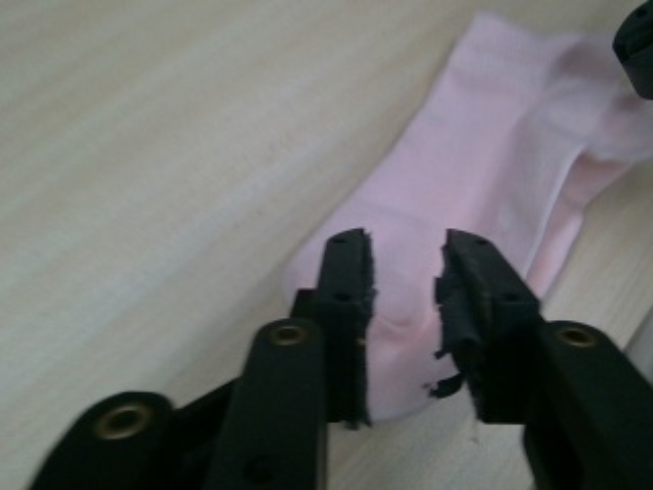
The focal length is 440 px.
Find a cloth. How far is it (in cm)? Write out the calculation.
Location: (531, 127)
Edges: (394, 148), (551, 278)
Apparent size = √((551 − 394)² + (278 − 148)²) = 204 px
True size ≈ 8.1 cm
Depth = focal length × true size / apparent size = 440 × 8.1 / 204 = 17.5 cm
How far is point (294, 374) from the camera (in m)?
0.06
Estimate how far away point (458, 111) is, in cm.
19.1
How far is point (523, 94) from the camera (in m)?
0.20
